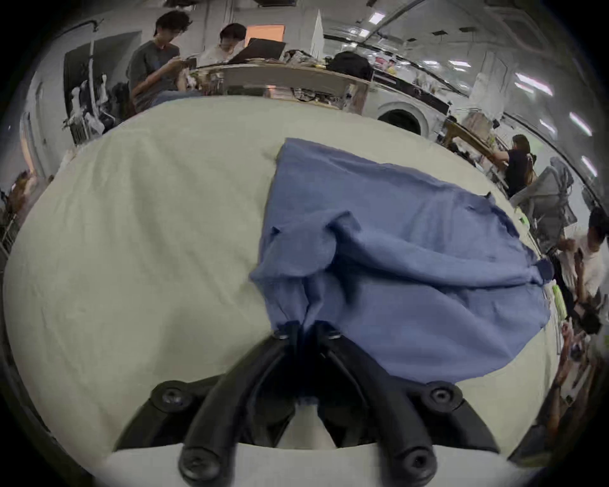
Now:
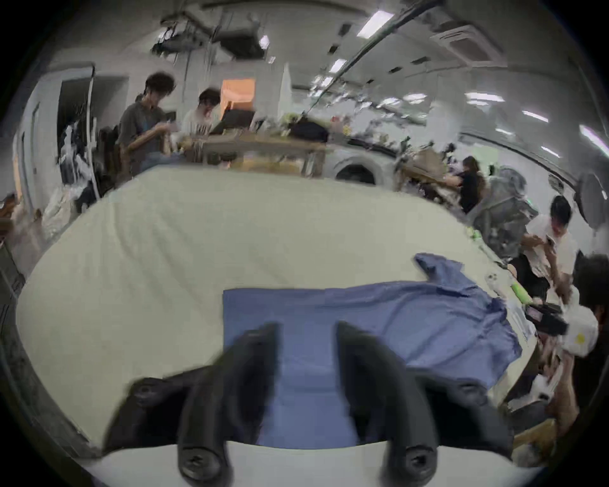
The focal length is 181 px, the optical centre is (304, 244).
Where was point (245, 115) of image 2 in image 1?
[273, 46]
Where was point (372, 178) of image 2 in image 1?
[418, 130]
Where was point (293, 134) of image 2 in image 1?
[329, 69]
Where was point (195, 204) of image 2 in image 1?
[199, 119]
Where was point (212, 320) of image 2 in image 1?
[164, 288]
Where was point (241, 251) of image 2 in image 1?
[250, 162]
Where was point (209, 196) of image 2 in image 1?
[220, 112]
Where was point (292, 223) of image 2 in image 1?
[335, 141]
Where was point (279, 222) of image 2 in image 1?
[315, 137]
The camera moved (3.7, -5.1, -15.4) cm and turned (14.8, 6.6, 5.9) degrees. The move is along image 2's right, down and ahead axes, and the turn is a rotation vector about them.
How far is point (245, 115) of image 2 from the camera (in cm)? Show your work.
Same point in image 1: (273, 46)
Lens distortion: too large to triangulate
Depth ≈ 109.7 cm
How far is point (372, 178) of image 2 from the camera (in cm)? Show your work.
Same point in image 1: (418, 130)
Lens distortion: too large to triangulate
Depth ≈ 134.6 cm
